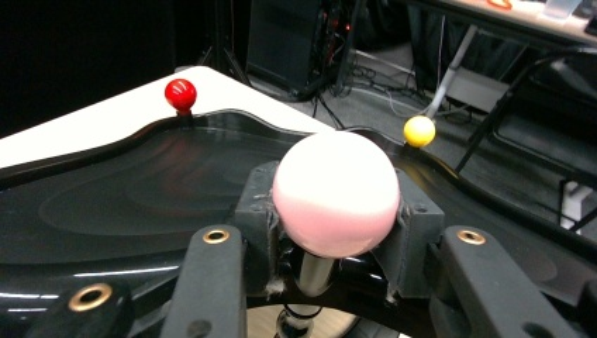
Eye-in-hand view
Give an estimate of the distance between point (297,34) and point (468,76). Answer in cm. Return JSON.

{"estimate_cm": 85.8}

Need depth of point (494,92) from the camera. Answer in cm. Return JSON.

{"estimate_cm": 142.5}

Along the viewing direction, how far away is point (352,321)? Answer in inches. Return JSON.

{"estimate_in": 11.6}

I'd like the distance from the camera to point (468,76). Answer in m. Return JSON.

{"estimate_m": 1.462}

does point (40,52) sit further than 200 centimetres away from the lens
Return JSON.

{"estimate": false}

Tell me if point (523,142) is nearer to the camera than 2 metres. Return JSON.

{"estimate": true}

